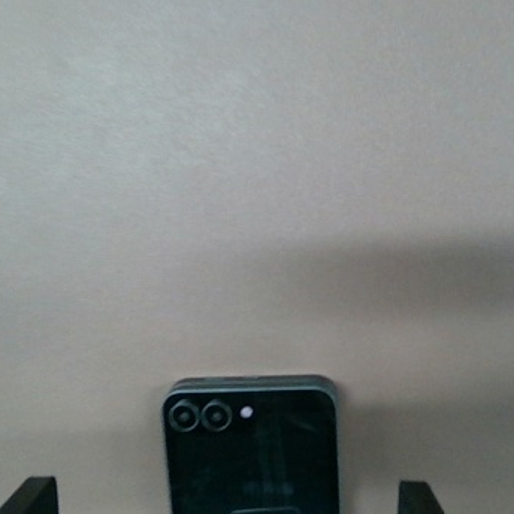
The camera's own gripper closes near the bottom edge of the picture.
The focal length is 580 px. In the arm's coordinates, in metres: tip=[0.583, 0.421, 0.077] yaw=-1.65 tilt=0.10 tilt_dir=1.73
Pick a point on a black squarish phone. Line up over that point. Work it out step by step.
Black squarish phone: pixel (253, 474)
Going straight down, the gripper lands at: (258, 412)
Gap right in the picture ≈ -0.003 m
Gap up in the picture ≈ -0.026 m
Picture right, in the arm's axes = (cos(yaw), sin(yaw)) = (cos(-1.65), sin(-1.65)) = (-0.079, -0.997)
Picture up, in the arm's axes = (-sin(yaw), cos(yaw)) = (0.997, -0.079)
Move = gap right × picture right + gap up × picture up = -0.003 × (-0.079, -0.997) + (-0.026) × (0.997, -0.079) = (-0.026, 0.005) m
New position = tip + move = (0.583, 0.421) + (-0.026, 0.005) = (0.557, 0.426) m
Distance to move = √((-0.026)² + 0.005²) = 0.026 m
Already lined up (within 0.02 m)? 0.026 ≥ 0.02, so no
